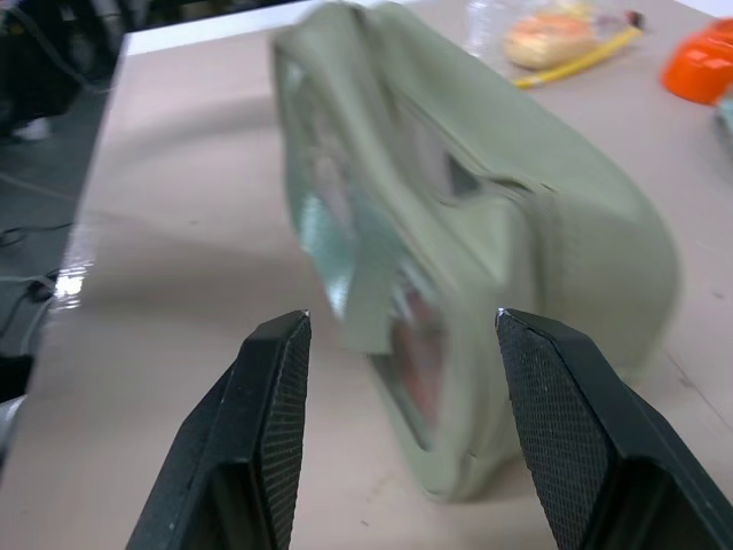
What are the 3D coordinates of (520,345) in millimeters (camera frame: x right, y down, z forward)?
(32, 14, 91)

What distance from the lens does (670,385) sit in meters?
0.229

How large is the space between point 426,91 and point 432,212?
56mm

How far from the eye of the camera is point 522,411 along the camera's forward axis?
0.088m

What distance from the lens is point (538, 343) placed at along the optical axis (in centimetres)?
8.1

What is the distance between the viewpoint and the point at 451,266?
13.1 centimetres

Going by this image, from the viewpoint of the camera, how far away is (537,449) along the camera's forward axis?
3.12 inches

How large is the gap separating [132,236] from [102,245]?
2.4 centimetres

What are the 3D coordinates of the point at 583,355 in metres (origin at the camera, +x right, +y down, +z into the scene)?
(0.036, 0.013, 0.073)

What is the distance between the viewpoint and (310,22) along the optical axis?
0.627 ft

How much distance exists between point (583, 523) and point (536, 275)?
76mm

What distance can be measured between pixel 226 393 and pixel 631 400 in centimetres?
6.0

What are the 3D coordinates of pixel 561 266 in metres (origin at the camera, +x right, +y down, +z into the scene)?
(0.057, -0.002, 0.129)

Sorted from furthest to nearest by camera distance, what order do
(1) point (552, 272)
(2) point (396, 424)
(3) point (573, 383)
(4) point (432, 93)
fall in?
(2) point (396, 424) → (4) point (432, 93) → (1) point (552, 272) → (3) point (573, 383)

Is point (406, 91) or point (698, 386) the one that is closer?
point (406, 91)

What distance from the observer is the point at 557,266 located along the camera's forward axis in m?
0.129

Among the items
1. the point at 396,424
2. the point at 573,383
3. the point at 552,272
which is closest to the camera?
the point at 573,383

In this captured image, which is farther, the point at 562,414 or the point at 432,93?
the point at 432,93

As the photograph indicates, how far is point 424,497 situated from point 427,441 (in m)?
0.033

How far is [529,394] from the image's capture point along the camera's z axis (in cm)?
8.4

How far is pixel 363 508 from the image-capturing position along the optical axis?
20.4 cm

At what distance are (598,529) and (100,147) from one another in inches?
21.18
